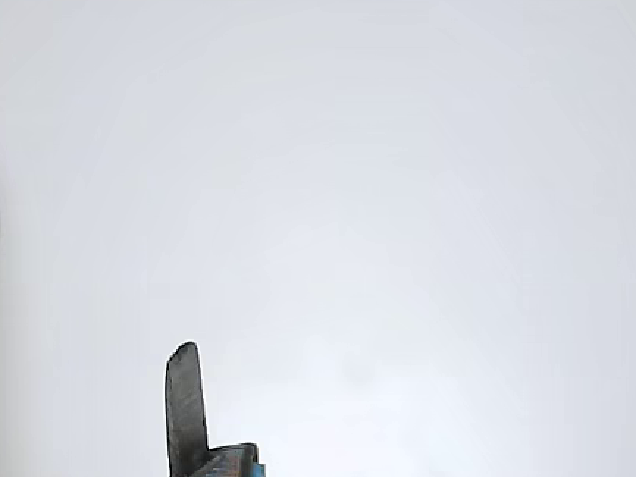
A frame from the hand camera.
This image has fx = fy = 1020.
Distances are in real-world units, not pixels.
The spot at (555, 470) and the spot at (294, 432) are 0.076 meters apart.
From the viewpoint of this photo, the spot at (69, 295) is 0.314 meters away.
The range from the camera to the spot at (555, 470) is 0.278 meters.
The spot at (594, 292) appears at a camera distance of 0.303 meters.
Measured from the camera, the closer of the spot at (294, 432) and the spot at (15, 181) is the spot at (294, 432).
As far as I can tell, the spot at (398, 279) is 0.309 meters from the camera.
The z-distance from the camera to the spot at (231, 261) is 0.315 meters.
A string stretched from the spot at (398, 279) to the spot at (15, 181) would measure 0.136 meters.
